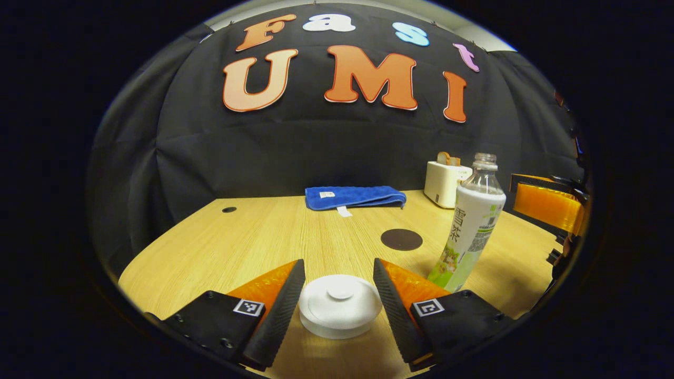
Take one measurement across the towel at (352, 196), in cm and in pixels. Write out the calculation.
True span: about 35.0 cm
Opposite edges: (306, 198), (405, 195)
Span in the image = sqrt((405 - 306)^2 + (198 - 195)^2) = 99 px
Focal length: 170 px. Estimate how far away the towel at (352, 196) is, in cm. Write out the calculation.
Depth = focal length * true span / span in the image = 170 * 35.0 / 99 = 60.1 cm
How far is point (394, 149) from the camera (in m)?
0.605
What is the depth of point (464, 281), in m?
0.145
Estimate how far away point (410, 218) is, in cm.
45.9
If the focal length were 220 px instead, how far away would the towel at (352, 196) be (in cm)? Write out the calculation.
Depth = focal length * true span / span in the image = 220 * 35.0 / 99 = 77.8 cm
